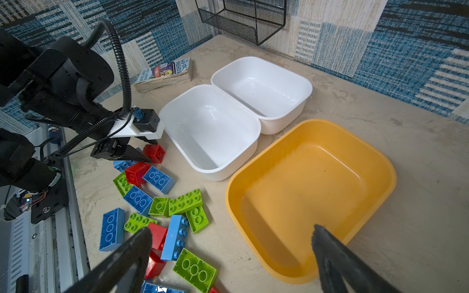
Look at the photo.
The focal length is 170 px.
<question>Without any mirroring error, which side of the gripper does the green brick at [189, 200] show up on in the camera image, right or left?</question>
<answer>left</answer>
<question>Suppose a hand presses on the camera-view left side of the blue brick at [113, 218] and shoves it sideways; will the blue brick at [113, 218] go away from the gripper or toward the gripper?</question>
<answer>toward the gripper</answer>
